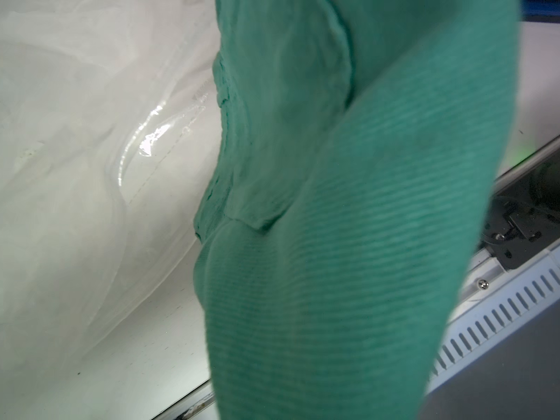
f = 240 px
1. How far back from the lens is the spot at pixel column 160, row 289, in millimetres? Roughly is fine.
296 millimetres.
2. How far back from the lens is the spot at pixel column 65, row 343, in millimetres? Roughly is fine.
302 millimetres.
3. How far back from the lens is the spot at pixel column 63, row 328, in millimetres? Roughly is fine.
304 millimetres.
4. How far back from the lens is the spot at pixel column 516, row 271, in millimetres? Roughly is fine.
251 millimetres.
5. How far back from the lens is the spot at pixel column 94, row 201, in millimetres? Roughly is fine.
323 millimetres.
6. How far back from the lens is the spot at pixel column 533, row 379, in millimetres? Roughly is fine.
235 millimetres.
